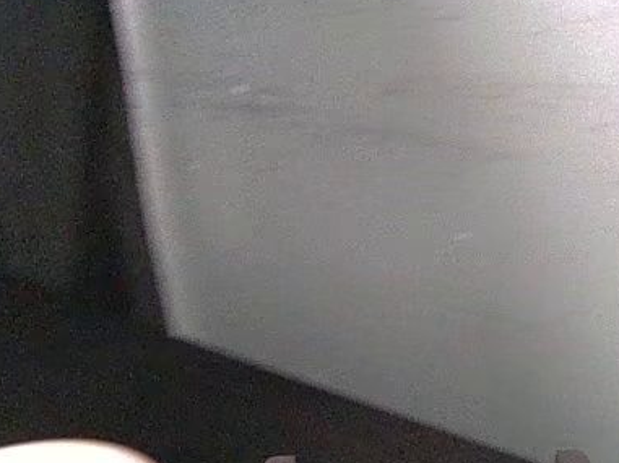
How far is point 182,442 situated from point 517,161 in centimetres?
43.3

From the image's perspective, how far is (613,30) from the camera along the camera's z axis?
572 millimetres

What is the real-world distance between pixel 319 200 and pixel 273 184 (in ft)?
0.239

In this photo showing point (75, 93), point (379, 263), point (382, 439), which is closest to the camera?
point (382, 439)

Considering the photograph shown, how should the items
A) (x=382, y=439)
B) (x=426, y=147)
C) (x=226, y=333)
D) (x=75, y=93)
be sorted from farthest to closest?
(x=226, y=333), (x=75, y=93), (x=426, y=147), (x=382, y=439)

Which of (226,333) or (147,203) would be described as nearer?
(147,203)

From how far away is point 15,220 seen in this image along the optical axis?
902mm

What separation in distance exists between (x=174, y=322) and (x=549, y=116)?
0.679 m

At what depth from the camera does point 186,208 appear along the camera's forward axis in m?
0.965

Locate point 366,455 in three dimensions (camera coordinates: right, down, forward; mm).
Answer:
(37, 146, 413)

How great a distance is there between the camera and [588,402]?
0.679 metres

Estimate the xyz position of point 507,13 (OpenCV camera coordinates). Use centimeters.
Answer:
(19.9, -21.9, 62.6)

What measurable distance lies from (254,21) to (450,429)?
571 millimetres

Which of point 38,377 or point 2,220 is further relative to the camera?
point 2,220

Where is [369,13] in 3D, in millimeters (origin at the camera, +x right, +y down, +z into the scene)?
(68, -244, 715)

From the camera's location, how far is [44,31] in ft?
2.751

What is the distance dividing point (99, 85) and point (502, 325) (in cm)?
59.1

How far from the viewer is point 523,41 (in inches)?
24.52

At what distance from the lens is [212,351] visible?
54.9 centimetres

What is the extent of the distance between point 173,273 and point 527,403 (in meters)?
0.567

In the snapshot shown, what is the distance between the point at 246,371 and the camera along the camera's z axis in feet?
1.696

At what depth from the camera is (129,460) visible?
0.997 ft

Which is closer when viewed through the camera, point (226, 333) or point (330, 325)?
point (330, 325)
